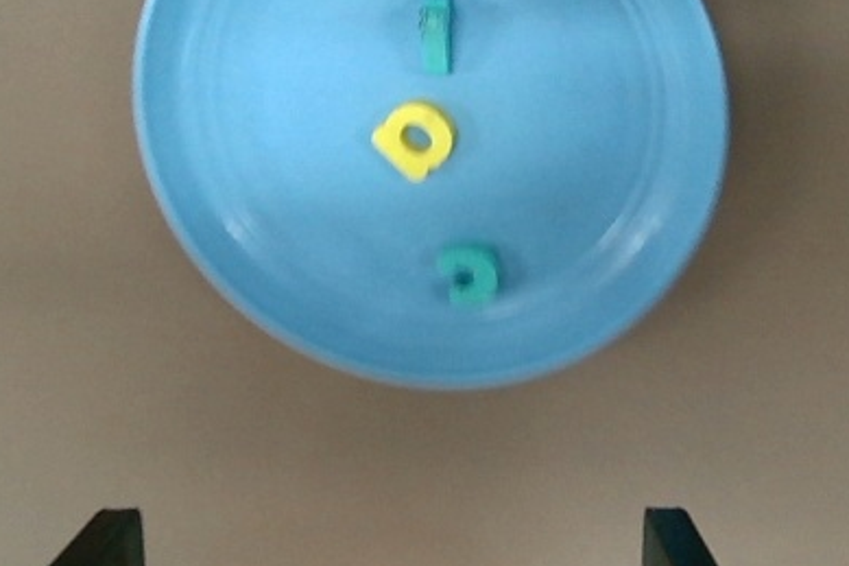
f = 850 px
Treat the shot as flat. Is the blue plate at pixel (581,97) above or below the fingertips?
above

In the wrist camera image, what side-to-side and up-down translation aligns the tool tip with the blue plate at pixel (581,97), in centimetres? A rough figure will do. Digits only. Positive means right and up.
(+5, +9)

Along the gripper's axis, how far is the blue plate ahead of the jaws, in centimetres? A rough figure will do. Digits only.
13

